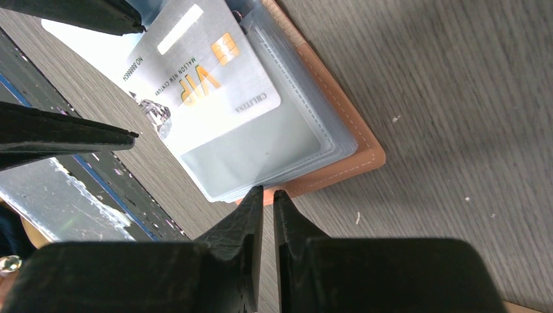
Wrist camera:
Query: How much distance separates the camera from pixel (x=396, y=146)? No need to be exact.
Result: About 4 inches.
Query: Out of pixel (x=34, y=184) and pixel (x=452, y=223), which is closer in?
Result: Pixel (x=452, y=223).
Query: Work out how far pixel (x=329, y=144) is from the camera's viewpoint. No need to be exact.
Result: About 4 inches.
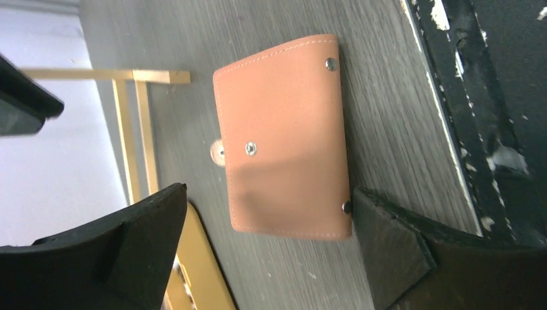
Query: How much distance separates the camera from pixel (x=125, y=253)? No need to be exact.
Result: About 3 inches.
Query: Out of pixel (x=260, y=169) and pixel (x=374, y=204), which is closer in?
Result: Pixel (x=374, y=204).
Query: Work out how far pixel (x=155, y=33) is from the camera's viewpoint. No need to be exact.
Result: About 14 inches.
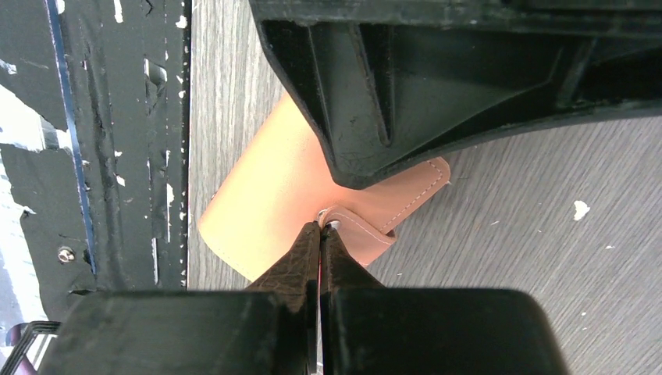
Query: How much distance separates the camera from pixel (x=635, y=137)? No need to be exact.
Result: About 5 inches.
Query: Out of pixel (x=500, y=177) and pixel (x=439, y=273), which is closer in?
Result: Pixel (x=500, y=177).
Query: Work out how far pixel (x=48, y=285) is from the camera's viewpoint. No need to be exact.
Result: About 9 inches.
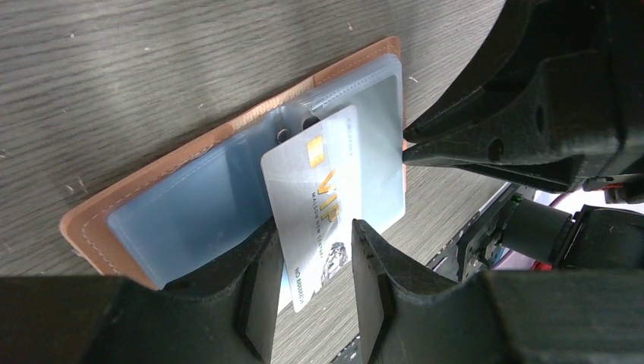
Query: How much distance separates the camera from pixel (x=279, y=183)? No need to be exact.
Result: About 5 inches.
Query: Out of pixel (x=336, y=161) and pixel (x=146, y=88), which is closer in?
Result: Pixel (x=146, y=88).
Query: Work out how far pixel (x=45, y=167) is from the camera's viewpoint. No need to be exact.
Result: About 4 inches.
